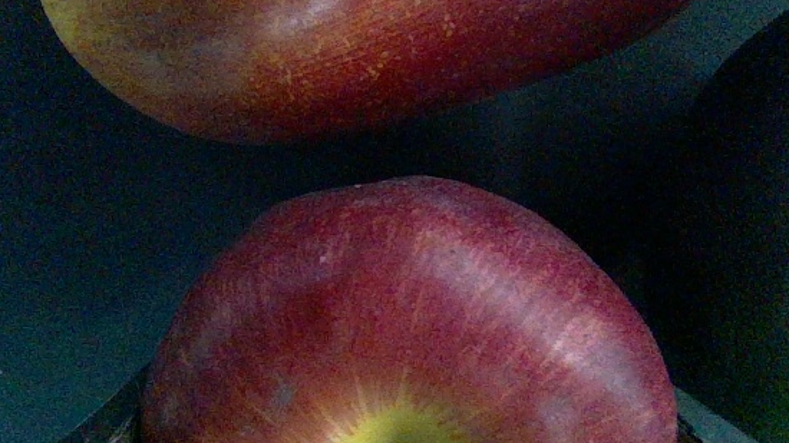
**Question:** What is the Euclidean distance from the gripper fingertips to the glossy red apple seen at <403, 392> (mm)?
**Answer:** 38 mm.

